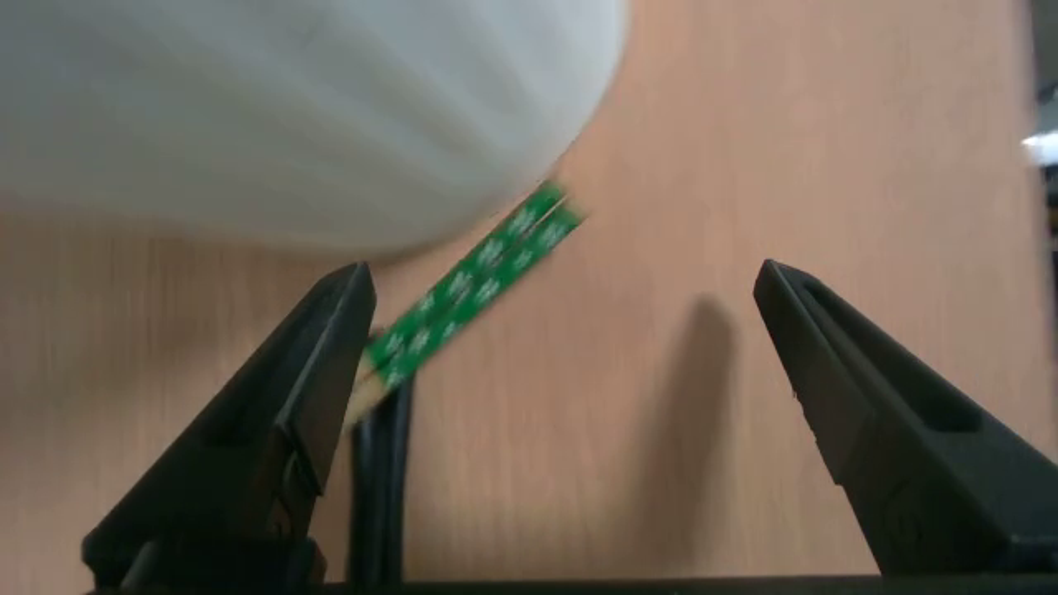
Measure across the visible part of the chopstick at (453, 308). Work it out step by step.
Actual size ≈ 1.5 cm
Edges: (433, 286), (467, 324)
Size in the image = √((467 − 433)² + (324 − 286)²) = 51 px
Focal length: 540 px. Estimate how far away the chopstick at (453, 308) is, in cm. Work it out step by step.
Distance from the camera = focal length × actual size / size in the image = 540 × 1.5 / 51 = 15.9 cm
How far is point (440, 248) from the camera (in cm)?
16.2
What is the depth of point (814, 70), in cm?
14.2
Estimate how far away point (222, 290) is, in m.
0.164
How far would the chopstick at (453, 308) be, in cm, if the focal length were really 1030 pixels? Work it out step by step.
Distance from the camera = focal length × actual size / size in the image = 1030 × 1.5 / 51 = 30.3 cm
